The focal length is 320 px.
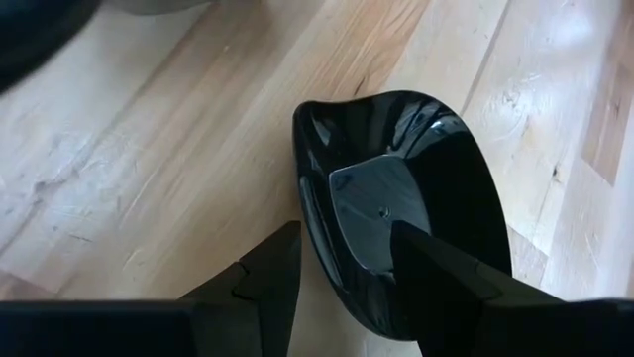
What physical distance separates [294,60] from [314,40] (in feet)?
0.05

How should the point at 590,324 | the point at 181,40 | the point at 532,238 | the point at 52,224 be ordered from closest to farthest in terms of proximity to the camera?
the point at 590,324 → the point at 52,224 → the point at 181,40 → the point at 532,238

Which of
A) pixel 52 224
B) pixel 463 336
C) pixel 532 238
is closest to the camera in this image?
pixel 463 336

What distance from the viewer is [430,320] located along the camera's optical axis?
0.255ft

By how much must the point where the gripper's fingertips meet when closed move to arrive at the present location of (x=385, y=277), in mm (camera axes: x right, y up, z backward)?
(17, -19, -19)

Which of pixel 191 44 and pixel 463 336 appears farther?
pixel 191 44

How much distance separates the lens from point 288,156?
127 millimetres

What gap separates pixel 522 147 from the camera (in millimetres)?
183

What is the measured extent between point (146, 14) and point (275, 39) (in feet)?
0.15

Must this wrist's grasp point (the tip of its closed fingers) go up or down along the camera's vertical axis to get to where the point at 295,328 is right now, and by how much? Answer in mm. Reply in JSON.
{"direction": "down", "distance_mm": 36}

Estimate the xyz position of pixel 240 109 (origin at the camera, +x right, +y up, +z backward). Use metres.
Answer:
(-0.030, 0.027, -0.121)

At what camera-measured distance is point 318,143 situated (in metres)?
0.11

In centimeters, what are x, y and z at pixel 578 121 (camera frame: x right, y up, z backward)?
(17.0, 3.9, -20.8)

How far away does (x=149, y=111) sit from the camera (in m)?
0.11

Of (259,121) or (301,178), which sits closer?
(301,178)

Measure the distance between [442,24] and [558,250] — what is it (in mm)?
144

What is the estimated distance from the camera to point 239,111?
0.397 ft

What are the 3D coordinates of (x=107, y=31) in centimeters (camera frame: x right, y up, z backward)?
(-7.1, 5.1, -10.7)

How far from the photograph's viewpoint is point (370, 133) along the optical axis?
123 millimetres

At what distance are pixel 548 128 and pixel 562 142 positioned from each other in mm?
14

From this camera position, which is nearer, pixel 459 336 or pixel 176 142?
pixel 459 336

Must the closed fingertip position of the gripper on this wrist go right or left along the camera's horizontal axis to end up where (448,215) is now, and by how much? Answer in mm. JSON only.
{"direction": "right", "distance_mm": 45}

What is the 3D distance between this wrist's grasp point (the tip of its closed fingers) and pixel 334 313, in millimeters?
37

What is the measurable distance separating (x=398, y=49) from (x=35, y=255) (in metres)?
0.16

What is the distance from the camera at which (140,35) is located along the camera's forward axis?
0.11m

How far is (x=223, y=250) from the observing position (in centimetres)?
11.3
